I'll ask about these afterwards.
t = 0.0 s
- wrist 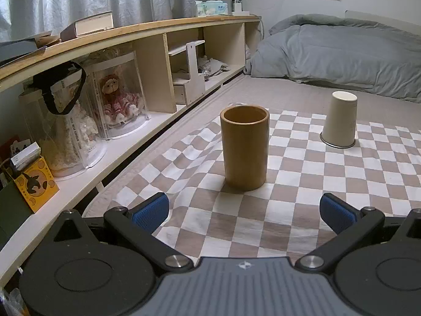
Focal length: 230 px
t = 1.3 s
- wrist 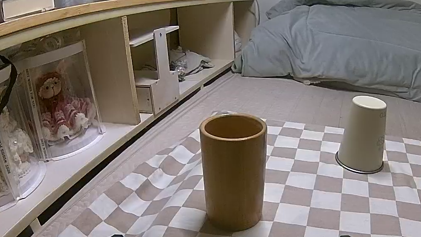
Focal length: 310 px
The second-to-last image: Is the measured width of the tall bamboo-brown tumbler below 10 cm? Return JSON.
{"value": true}
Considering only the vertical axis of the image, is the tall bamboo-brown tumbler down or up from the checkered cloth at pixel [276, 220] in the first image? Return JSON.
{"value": "up"}
